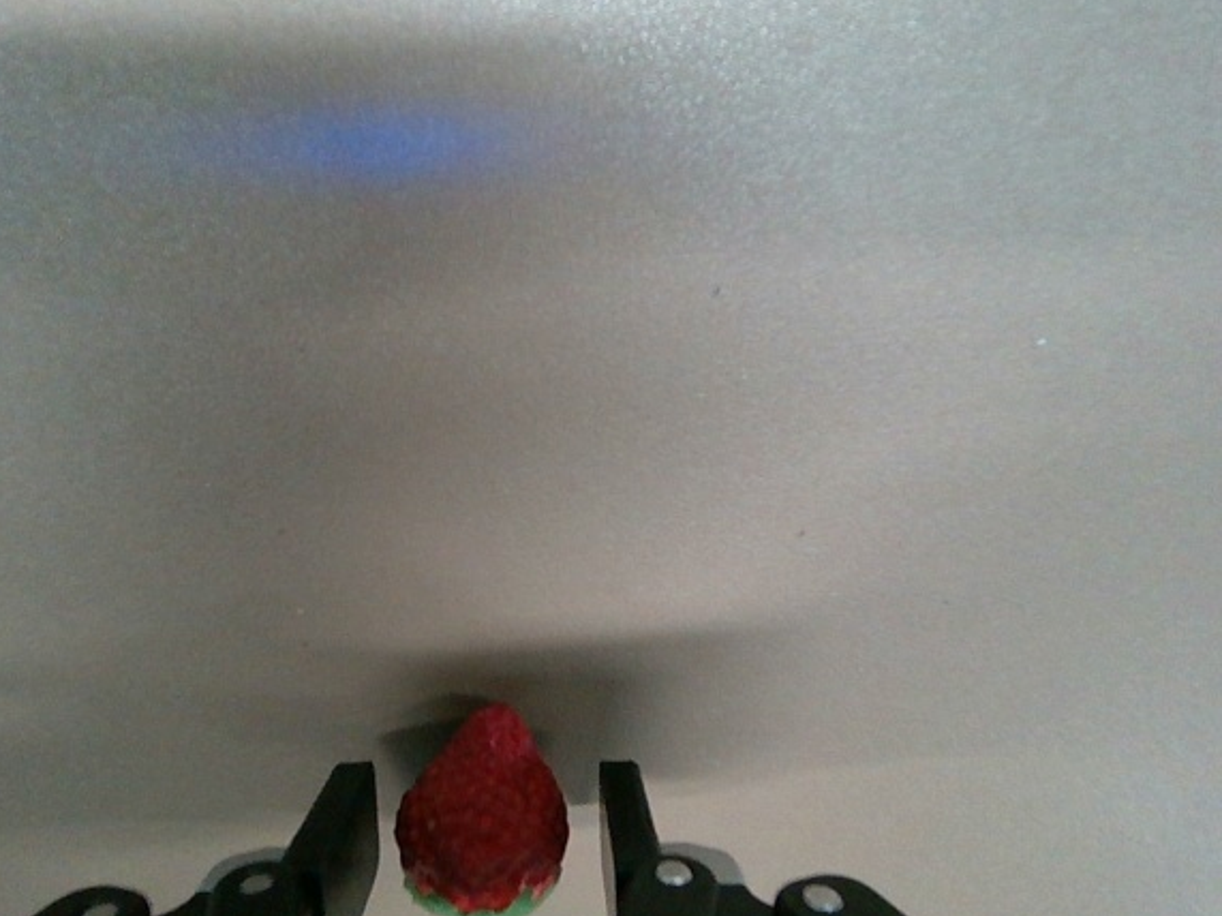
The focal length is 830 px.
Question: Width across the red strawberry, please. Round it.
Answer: 3 centimetres

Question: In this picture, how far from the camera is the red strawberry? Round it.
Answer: 14 centimetres

